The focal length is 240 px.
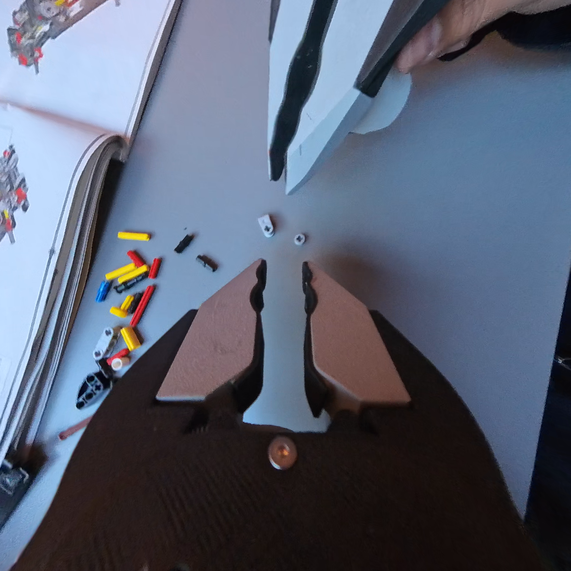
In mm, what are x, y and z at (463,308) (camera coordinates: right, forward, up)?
(121, 163, -16)

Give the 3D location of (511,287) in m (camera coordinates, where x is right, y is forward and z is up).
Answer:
(0.153, 0.162, -0.001)

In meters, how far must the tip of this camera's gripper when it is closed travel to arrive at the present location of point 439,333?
0.12

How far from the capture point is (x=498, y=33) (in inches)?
7.13

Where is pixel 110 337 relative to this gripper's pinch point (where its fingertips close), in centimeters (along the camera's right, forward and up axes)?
(-12.2, 1.5, -5.2)

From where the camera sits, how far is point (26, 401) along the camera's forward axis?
0.16m

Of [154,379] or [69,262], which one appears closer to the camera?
[154,379]

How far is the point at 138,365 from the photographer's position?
0.237 feet

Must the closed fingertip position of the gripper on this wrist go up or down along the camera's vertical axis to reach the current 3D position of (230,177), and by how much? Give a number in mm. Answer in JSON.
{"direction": "up", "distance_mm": 68}

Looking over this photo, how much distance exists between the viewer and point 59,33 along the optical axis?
20.0 cm

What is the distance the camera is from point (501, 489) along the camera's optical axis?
48 mm

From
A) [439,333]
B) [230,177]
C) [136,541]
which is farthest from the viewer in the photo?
[230,177]

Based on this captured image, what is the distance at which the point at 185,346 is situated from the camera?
7.8 centimetres

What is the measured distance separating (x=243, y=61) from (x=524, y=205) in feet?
0.78

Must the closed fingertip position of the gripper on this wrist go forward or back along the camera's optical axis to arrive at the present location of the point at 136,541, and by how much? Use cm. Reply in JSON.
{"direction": "back", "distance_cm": 11.3}

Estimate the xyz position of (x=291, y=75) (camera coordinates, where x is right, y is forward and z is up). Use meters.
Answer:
(0.003, 0.120, 0.105)

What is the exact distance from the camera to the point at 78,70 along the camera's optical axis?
0.641ft

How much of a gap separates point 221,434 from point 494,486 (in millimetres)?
57

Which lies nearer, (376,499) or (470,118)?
(376,499)

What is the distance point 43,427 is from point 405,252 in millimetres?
285

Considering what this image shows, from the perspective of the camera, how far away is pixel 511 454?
0.15 meters

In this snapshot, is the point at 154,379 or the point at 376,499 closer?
the point at 376,499

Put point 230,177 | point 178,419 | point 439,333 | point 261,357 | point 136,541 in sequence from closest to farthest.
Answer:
point 136,541
point 178,419
point 261,357
point 439,333
point 230,177

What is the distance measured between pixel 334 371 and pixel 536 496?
25.6 cm

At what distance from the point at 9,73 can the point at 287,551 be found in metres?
0.36

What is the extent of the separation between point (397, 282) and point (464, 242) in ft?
0.18

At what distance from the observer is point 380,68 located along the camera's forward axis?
9.2 centimetres
